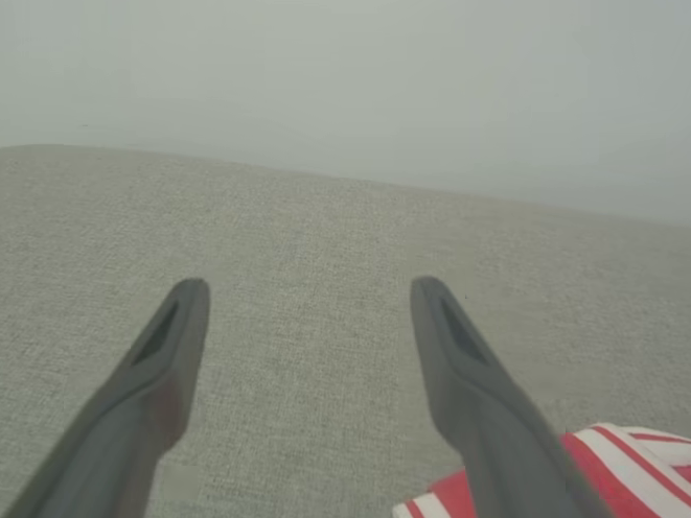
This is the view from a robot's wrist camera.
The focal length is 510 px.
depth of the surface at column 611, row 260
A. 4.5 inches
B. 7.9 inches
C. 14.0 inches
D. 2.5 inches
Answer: C.
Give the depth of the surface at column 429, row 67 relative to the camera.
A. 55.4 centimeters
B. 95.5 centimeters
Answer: A.
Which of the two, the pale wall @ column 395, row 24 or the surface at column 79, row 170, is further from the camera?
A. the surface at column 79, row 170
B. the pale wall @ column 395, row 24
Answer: B.
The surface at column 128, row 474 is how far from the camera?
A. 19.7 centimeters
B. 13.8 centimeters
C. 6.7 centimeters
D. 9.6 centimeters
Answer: C.
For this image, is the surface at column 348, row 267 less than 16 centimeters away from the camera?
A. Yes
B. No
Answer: B.
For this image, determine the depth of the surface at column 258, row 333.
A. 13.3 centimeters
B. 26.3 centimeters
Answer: B.
